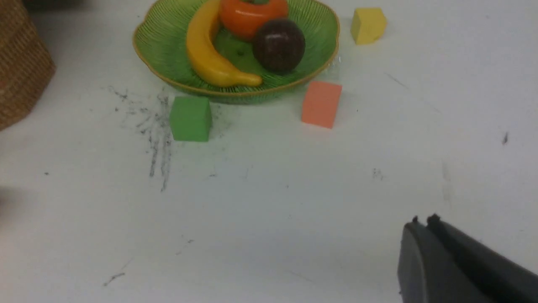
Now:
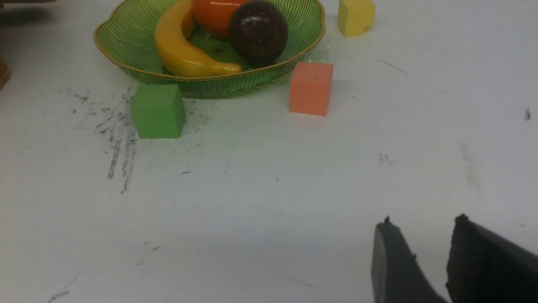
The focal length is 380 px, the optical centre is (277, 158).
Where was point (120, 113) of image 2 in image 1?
[156, 114]
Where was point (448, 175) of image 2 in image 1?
[428, 193]
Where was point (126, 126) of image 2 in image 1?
[162, 127]
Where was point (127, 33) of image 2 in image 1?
[160, 33]
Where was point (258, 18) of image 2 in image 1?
[280, 36]
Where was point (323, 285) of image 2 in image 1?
[318, 280]
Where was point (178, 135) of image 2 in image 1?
[206, 139]
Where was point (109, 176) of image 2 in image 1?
[150, 175]
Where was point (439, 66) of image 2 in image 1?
[437, 83]
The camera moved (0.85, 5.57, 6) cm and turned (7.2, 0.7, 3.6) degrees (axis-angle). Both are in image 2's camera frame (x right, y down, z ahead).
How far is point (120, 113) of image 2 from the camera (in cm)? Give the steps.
Same point in image 1: (156, 114)
Lens distortion: small
Without the rotation = (156, 114) rotated by (-7.2, -0.7, -3.6) degrees = (151, 170)
Disparity in y = 170 - 113 = 57 px
Pixels from centre = 170 - 158 = 12 px
Depth = (focal length * move down - pixels from centre * move ahead) / disparity = (380 * 5.57 - 12 * 6) / 57 = (2116.6 - 72) / 57 = 2044.6 / 57 = 35.9 cm
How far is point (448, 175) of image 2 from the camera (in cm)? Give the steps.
Same point in image 1: (428, 193)
Lens distortion: small
Without the rotation = (428, 193) rotated by (-7.2, -0.7, -3.6) degrees = (429, 232)
Disparity in y = 232 - 175 = 57 px
Pixels from centre = 232 - 158 = 74 px
Depth = (focal length * move down - pixels from centre * move ahead) / disparity = (380 * 5.57 - 74 * 6) / 57 = (2116.6 - 444) / 57 = 1672.6 / 57 = 29.3 cm
